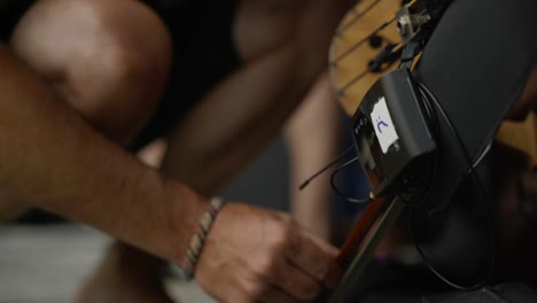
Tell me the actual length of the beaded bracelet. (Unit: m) ~0.070 metres
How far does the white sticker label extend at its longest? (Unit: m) ~0.037 metres
